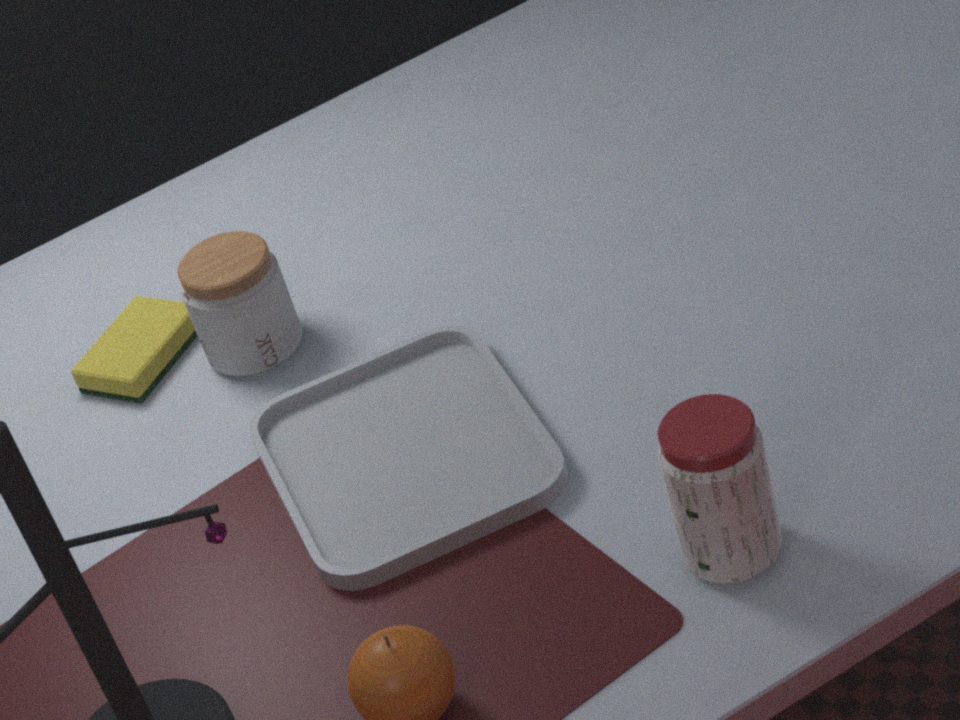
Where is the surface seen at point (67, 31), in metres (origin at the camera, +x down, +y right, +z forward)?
(-0.301, -0.377, 1.877)

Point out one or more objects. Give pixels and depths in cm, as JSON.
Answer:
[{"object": "nut", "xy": [216, 532], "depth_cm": 128.9}, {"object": "sponge", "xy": [136, 350], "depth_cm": 175.3}]

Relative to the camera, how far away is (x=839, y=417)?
1.529 m

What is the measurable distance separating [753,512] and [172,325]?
1.991 ft

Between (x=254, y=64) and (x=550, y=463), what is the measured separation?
62.9 centimetres

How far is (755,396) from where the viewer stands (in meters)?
1.568

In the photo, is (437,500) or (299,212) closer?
(437,500)

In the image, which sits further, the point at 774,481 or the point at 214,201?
the point at 214,201

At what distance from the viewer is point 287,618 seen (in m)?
1.498

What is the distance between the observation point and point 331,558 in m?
1.531

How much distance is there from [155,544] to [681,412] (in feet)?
1.485

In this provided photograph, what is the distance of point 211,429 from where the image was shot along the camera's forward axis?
5.545ft

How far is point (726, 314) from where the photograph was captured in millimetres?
1652

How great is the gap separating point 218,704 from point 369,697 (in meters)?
0.135

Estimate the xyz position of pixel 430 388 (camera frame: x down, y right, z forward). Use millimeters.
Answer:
(23, -40, 1659)

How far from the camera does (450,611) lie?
1465 mm

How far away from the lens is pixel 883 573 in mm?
1400

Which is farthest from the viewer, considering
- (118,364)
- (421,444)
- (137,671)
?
(118,364)
